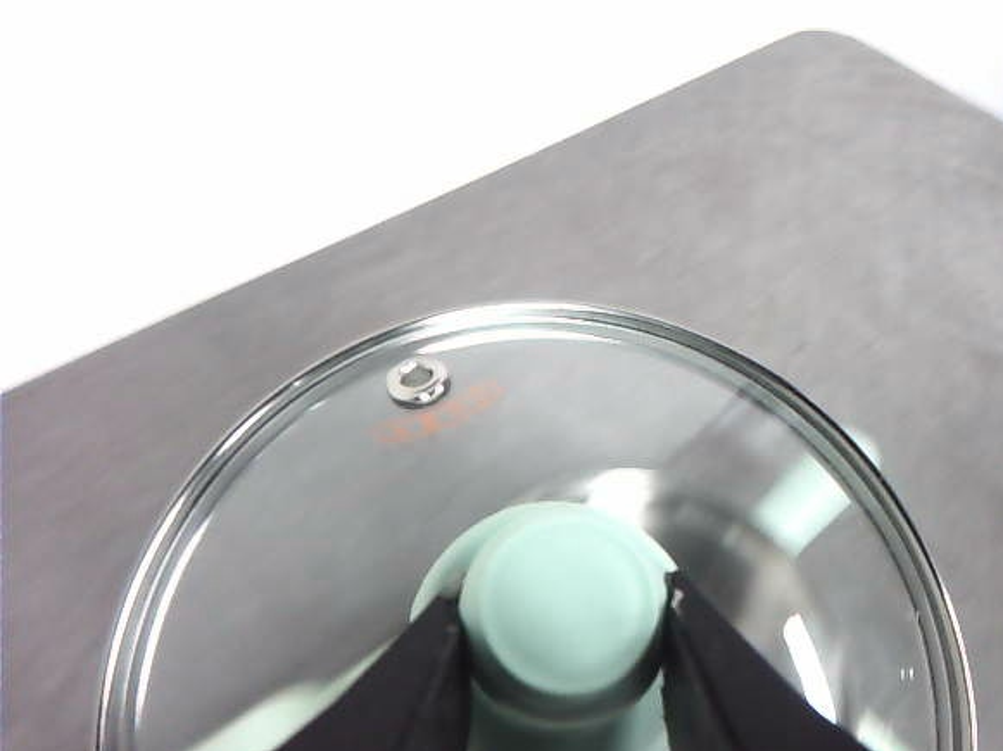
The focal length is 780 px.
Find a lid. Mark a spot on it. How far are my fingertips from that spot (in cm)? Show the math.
Where the fingertips would meet: pixel (571, 603), depth ≈ 12.3 cm
Lid: pixel (285, 565), depth ≈ 15.8 cm
Forward = object depth - fingertip depth = 15.8 - 12.3 = 3.5 cm
Right of the fingertips ≈ -5.7 cm
Down from the fingertips ≈ 0.1 cm
Straight-line distance = √(forward² + right² + down²) = √(3.5² + (-5.7)² + 0.1²) = 6.7 cm
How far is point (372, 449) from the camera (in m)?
0.169
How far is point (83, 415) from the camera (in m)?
0.495
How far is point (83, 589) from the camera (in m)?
0.431
